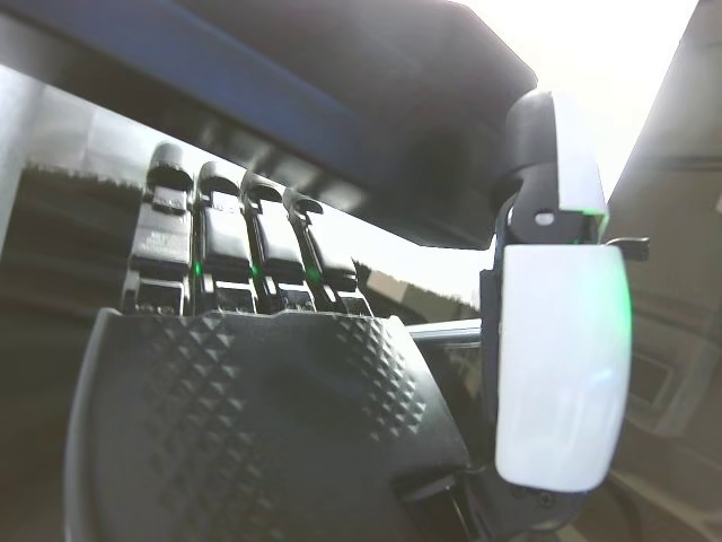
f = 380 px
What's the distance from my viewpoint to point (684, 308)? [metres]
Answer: 1.56 m.
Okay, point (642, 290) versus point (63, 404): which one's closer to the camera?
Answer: Point (63, 404).
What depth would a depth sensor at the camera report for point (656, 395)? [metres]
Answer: 1.59 m.
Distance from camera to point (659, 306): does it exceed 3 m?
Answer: No.
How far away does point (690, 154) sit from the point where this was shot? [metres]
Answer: 1.58 m.
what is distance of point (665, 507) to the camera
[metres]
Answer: 1.52 m.
